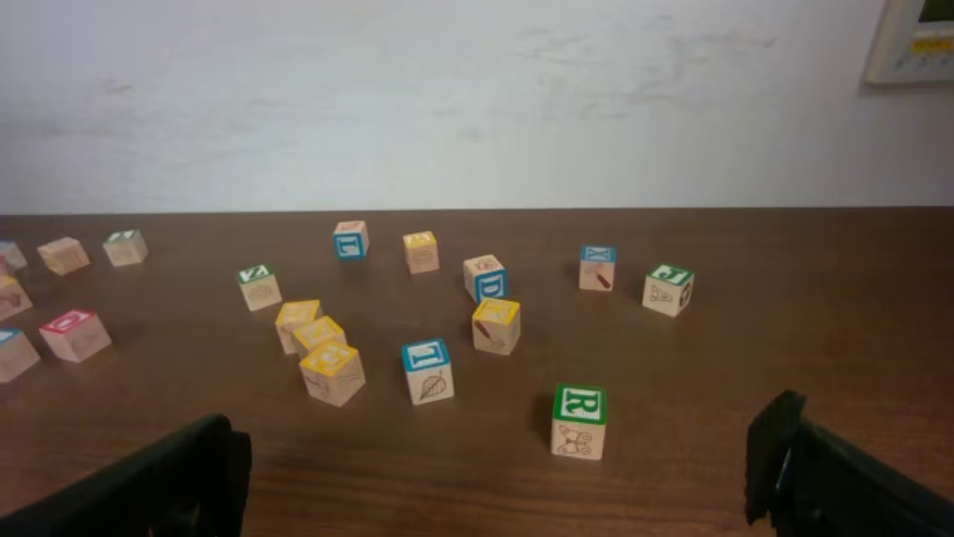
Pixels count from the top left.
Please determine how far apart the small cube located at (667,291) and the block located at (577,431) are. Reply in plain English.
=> 17.4 centimeters or so.
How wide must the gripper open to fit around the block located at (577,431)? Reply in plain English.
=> Approximately 2.9 centimeters.
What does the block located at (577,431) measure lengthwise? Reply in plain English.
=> Estimated 4.1 centimeters.
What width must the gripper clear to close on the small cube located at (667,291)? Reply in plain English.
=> Approximately 3.8 centimeters.
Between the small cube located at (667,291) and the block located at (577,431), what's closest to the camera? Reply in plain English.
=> The block, by the look of it.
